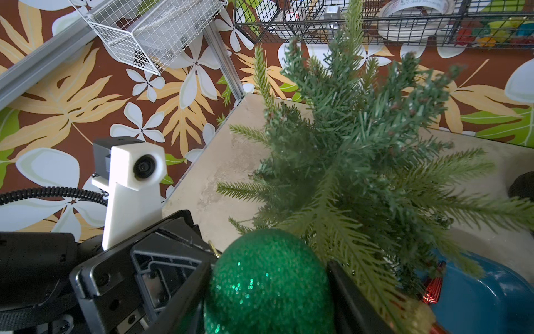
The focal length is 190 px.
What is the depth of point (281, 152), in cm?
12.1
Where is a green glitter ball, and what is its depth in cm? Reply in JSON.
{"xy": [269, 288], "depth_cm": 6.9}
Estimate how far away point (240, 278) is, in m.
0.071
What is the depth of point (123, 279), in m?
0.140
